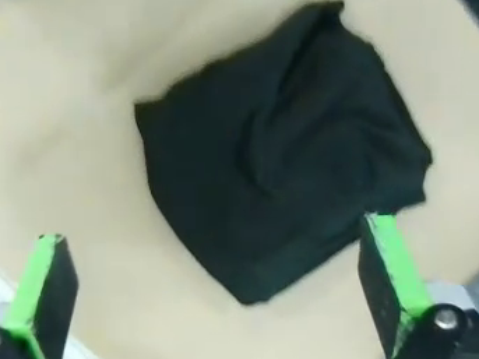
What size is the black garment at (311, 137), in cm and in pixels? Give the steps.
Real size: about 25.3 cm
Endpoints: (169, 222), (394, 89)
Apparent size = sqrt((394 - 169)^2 + (222 - 89)^2) = 261 px
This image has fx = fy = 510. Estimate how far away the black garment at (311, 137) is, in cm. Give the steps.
Depth = focal length * real size / apparent size = 510 * 25.3 / 261 = 49.4 cm
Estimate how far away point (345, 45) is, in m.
0.478
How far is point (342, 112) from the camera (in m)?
0.469
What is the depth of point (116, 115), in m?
0.519
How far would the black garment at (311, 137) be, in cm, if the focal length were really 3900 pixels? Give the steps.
Depth = focal length * real size / apparent size = 3900 * 25.3 / 261 = 378.0 cm
